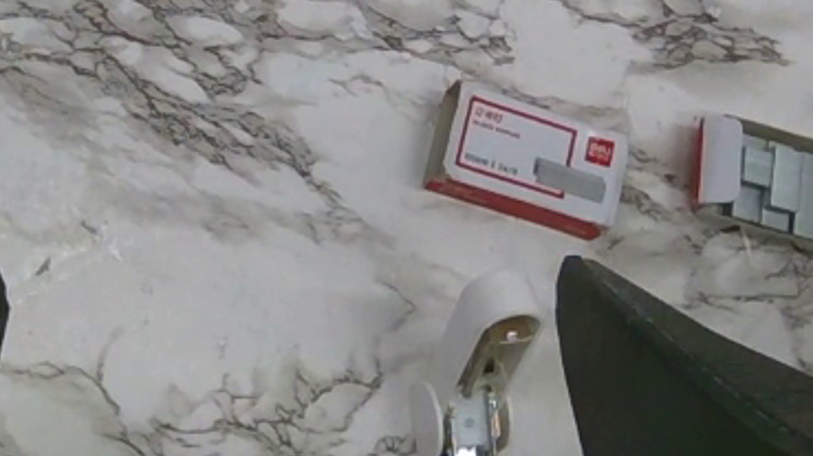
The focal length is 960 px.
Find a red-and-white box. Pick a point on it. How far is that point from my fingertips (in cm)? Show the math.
Where the fingertips would meet: at (276, 280), depth ≈ 14.9 cm
Red-and-white box: at (518, 159), depth ≈ 34.1 cm
Ahead = object depth - fingertip depth = 34.1 - 14.9 = 19.2 cm
Right of the fingertips ≈ 7.7 cm
Down from the fingertips ≈ -1.9 cm
Straight-line distance = √(ahead² + right² + down²) = √(19.2² + 7.7² + (-1.9)²) = 20.8 cm
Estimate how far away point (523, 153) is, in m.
0.34
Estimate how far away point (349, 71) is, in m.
0.35
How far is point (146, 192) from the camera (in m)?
0.33
